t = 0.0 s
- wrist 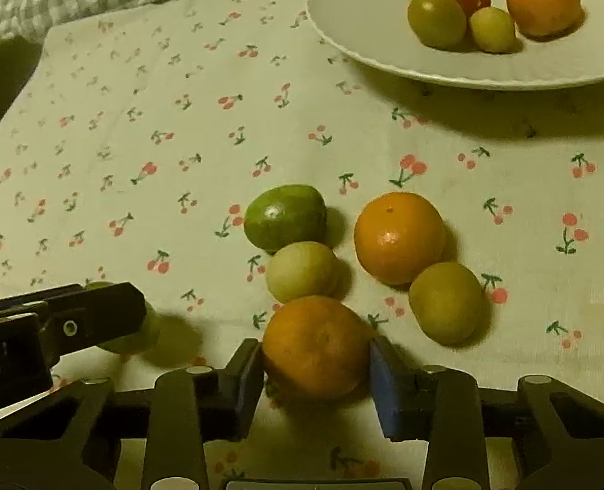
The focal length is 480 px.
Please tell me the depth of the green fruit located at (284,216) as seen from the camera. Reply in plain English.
The camera is 7.3 in from the green fruit located at (284,216).

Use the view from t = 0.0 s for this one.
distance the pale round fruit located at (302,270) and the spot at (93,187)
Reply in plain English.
Best guess: 6.7 in.

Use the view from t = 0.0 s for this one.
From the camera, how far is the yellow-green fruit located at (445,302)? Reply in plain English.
I'd say 5.9 in.

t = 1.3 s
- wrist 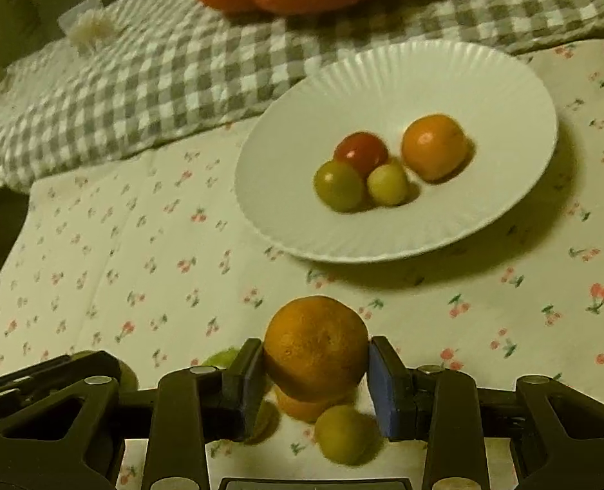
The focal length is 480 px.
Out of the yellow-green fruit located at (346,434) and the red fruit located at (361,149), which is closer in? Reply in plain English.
The yellow-green fruit is closest.

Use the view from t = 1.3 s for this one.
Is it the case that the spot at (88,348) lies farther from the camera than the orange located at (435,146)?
yes

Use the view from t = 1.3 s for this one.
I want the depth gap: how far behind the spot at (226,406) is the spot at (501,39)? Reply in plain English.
I'd say 9.5 in.

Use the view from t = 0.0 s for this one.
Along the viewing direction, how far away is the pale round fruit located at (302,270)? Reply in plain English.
It's roughly 6.9 in from the lens.

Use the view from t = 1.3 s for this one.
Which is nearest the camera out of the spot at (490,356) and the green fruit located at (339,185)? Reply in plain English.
The spot at (490,356) is the nearer one.

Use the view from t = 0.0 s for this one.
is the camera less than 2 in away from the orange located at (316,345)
no

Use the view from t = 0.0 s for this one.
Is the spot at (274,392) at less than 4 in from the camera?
no

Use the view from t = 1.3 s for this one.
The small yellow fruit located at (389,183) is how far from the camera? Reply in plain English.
11.1 in or so.

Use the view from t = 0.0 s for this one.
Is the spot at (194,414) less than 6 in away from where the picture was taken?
yes

